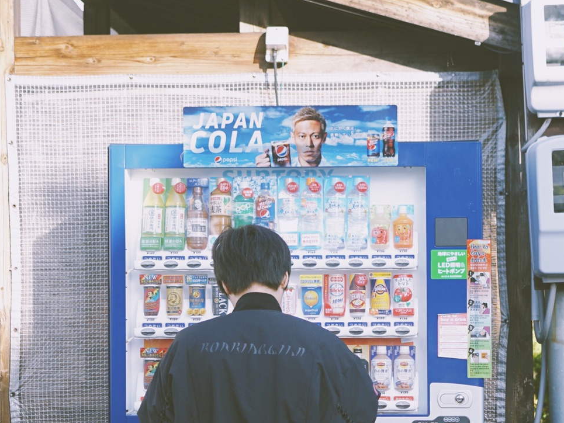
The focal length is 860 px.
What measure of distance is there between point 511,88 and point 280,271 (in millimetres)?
1805

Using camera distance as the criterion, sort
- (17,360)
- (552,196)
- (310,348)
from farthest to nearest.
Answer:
(17,360)
(552,196)
(310,348)

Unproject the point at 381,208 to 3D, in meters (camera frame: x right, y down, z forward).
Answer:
(0.41, -0.01, 3.58)

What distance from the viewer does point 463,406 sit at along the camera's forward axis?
3426mm

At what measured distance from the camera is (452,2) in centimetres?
376

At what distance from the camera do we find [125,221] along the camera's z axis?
355cm

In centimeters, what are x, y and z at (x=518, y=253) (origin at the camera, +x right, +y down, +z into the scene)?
(106, 19, 379)

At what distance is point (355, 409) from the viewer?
2.53m

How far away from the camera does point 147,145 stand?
3.59 metres

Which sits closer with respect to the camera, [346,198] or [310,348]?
[310,348]

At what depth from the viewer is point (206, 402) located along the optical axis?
2.51 m

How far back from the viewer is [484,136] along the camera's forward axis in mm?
3846

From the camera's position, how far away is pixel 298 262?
11.3 ft

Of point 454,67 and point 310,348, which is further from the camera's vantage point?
point 454,67

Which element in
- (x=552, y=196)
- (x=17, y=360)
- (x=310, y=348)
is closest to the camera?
(x=310, y=348)

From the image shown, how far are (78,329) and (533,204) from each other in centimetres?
210

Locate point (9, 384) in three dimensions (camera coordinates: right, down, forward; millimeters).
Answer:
(-1222, 787, 4014)

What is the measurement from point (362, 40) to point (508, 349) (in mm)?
1567

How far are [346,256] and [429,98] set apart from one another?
3.11 ft

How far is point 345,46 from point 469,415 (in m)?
1.76

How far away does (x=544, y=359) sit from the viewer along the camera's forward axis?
3582mm

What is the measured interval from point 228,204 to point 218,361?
120 cm
